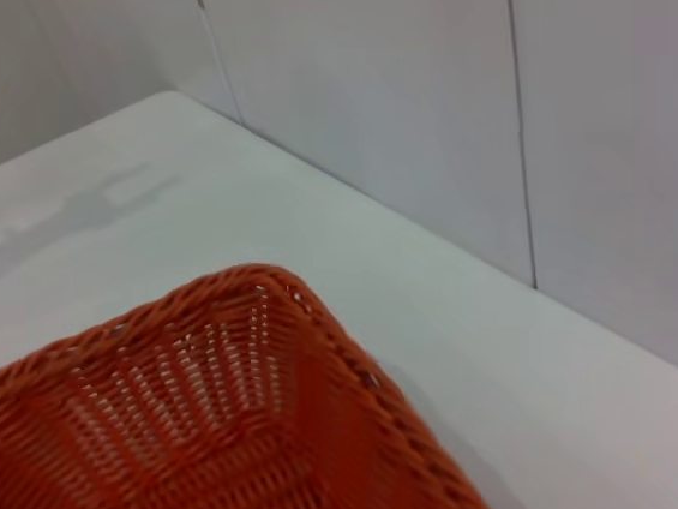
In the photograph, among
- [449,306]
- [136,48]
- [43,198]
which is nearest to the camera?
[449,306]

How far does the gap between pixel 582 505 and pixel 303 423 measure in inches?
5.46

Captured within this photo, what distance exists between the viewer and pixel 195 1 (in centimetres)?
64.6

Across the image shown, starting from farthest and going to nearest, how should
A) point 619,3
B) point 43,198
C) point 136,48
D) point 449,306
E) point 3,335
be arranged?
point 136,48, point 43,198, point 3,335, point 449,306, point 619,3

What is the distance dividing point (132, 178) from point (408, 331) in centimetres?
37.0

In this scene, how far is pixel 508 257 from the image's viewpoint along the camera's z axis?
1.465 ft

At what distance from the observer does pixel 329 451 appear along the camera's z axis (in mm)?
350

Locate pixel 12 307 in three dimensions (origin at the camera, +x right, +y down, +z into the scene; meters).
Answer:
(-0.250, 0.041, 0.560)

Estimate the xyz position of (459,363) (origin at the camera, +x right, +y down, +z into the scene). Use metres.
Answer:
(0.067, 0.061, 0.408)

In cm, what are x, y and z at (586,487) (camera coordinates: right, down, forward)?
(11.2, 10.6, 33.0)

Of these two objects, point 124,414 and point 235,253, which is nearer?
point 124,414

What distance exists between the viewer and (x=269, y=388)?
38.9 cm

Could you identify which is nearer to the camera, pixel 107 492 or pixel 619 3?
pixel 619 3

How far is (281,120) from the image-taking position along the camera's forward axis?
25.00 inches

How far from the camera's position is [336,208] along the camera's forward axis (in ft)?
1.862

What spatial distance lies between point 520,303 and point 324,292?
129mm

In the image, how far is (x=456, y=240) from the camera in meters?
0.489

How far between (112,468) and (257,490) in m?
0.075

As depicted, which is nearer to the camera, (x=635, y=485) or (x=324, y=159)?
(x=635, y=485)

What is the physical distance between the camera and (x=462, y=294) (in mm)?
453

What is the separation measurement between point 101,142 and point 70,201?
4.64 inches

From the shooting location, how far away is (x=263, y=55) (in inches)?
23.31

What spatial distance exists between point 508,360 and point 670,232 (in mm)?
115
